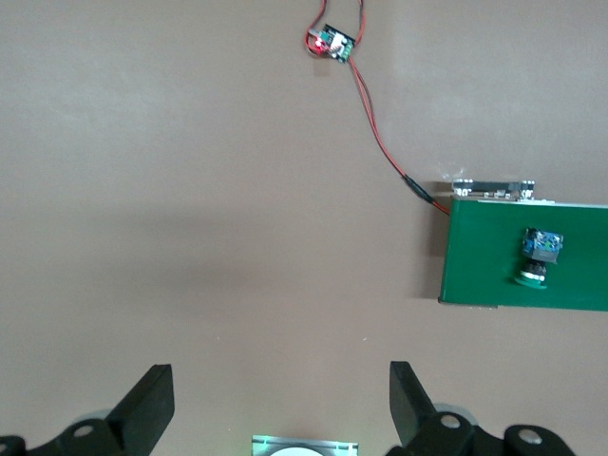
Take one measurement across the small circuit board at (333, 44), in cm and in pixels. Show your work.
True size ≈ 6.4 cm
Endpoints: (309, 32), (350, 53)
Size in pixels = sqrt((350 - 309)^2 + (53 - 32)^2) = 46 px
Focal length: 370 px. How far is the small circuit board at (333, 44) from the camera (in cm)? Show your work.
Distance from the camera = focal length * true size / size in pixels = 370 * 6.4 / 46 = 51.5 cm
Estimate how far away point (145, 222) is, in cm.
59.6
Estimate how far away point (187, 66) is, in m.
0.540
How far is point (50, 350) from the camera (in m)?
0.656
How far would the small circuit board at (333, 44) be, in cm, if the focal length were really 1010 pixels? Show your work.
Distance from the camera = focal length * true size / size in pixels = 1010 * 6.4 / 46 = 140.5 cm
